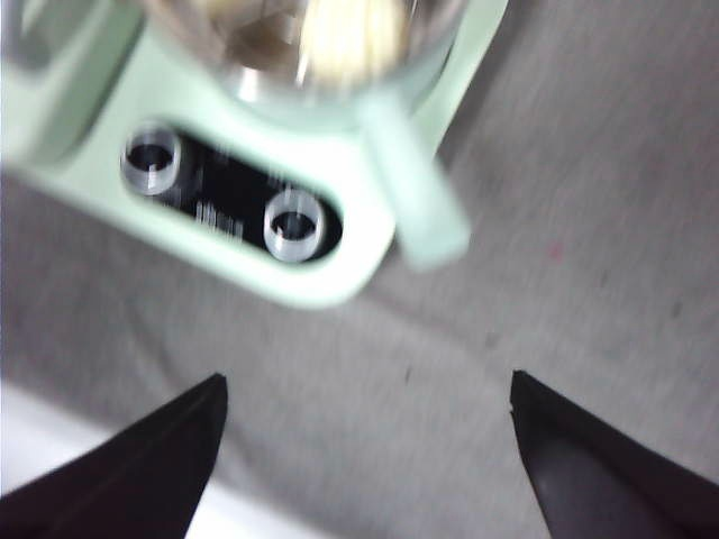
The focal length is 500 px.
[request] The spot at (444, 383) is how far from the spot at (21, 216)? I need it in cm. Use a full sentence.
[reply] The distance from the spot at (21, 216) to the spot at (444, 383) is 31.0 centimetres.
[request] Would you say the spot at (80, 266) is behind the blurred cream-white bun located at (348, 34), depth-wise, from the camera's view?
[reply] yes
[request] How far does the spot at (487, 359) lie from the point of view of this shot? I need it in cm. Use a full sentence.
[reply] Measured from the camera, the spot at (487, 359) is 34.6 centimetres away.
